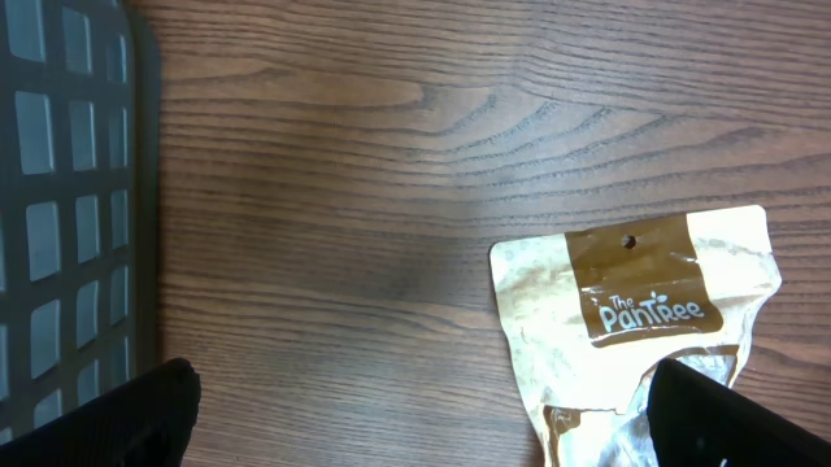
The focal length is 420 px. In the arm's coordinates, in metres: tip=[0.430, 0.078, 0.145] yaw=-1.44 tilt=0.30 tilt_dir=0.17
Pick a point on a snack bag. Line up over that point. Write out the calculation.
Snack bag: at (630, 293)
Where the gripper would land: (416, 250)
Offset right in the image ≈ 0.120 m
Offset up in the image ≈ -0.021 m
Image right, in the arm's axes = (cos(yaw), sin(yaw)) = (cos(-1.44), sin(-1.44)) = (0.130, -0.991)
Image up, in the arm's axes = (-sin(yaw), cos(yaw)) = (0.991, 0.130)
Move = offset right × image right + offset up × image up = 0.120 × (0.130, -0.991) + (-0.021) × (0.991, 0.130) = (-0.005, -0.122) m
Target = tip + move = (0.430, 0.078) + (-0.005, -0.122) = (0.425, -0.044) m
Length of the move = √((-0.005)² + (-0.122)²) = 0.122 m
Lined up before moving (within 0.02 m)? 0.122 ≥ 0.02, so no
